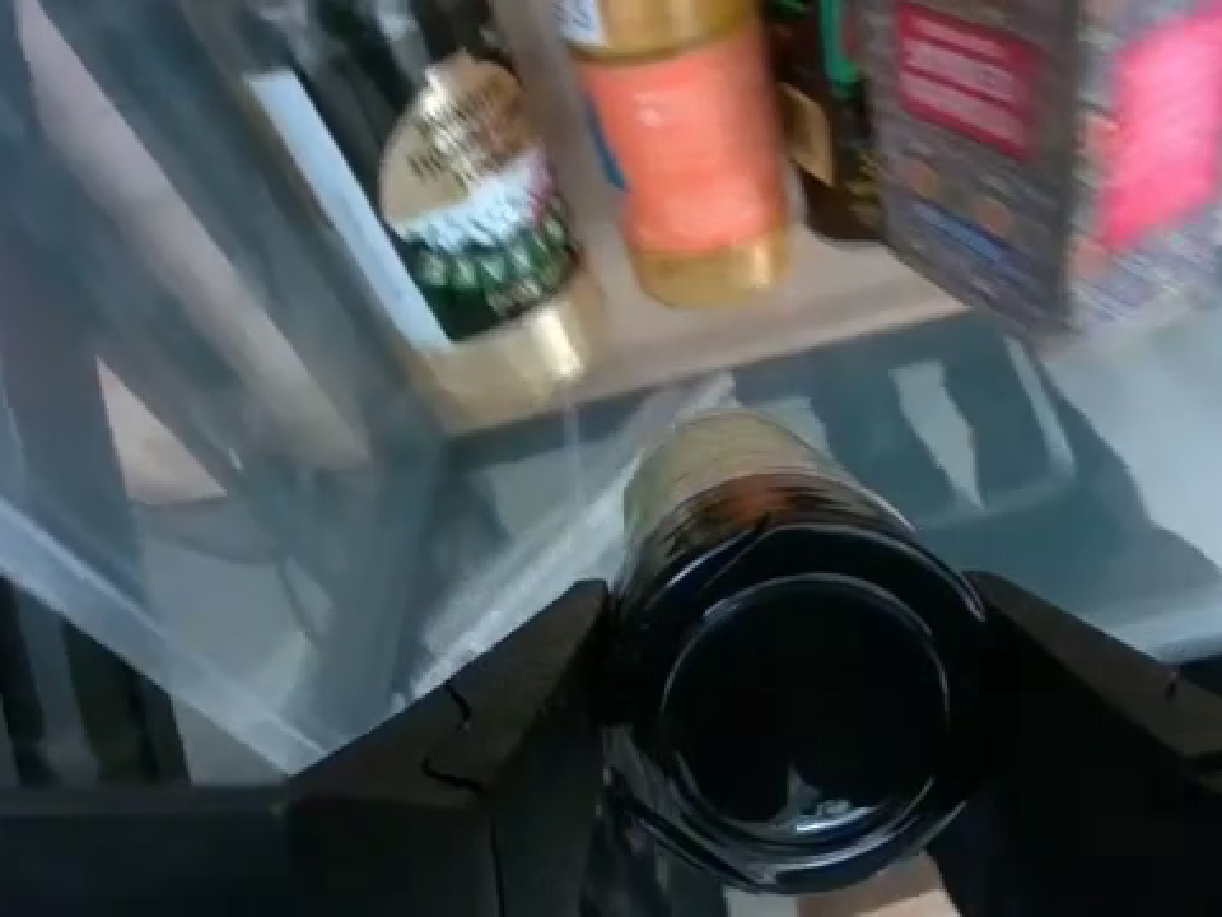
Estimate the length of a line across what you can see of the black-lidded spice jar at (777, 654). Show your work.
Physical size ≈ 3.9 cm
Edge pixels: (611, 633), (977, 681)
Size in the image = √((977 - 611)² + (681 - 633)²) = 369 px
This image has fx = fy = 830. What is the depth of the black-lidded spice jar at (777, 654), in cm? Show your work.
Depth = focal length × physical size / size in the image = 830 × 3.9 / 369 = 8.8 cm
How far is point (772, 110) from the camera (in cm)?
19.9
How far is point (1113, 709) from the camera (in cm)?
6.8
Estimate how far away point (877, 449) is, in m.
0.34
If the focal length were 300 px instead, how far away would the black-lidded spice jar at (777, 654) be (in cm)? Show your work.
Depth = focal length × physical size / size in the image = 300 × 3.9 / 369 = 3.2 cm
